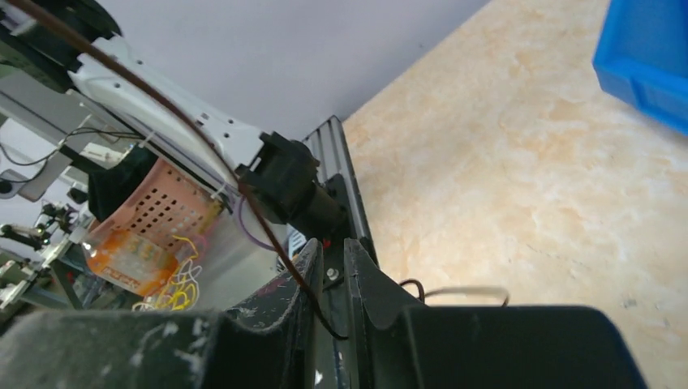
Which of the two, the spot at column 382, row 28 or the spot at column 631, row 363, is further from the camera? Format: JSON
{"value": "spot at column 382, row 28"}
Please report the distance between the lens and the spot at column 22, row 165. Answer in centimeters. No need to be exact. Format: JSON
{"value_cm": 63}
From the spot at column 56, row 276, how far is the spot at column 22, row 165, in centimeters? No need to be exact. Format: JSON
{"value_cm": 250}
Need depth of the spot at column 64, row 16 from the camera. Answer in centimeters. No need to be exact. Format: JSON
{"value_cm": 35}
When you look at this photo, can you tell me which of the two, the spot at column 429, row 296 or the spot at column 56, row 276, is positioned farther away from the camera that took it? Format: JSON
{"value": "spot at column 56, row 276"}
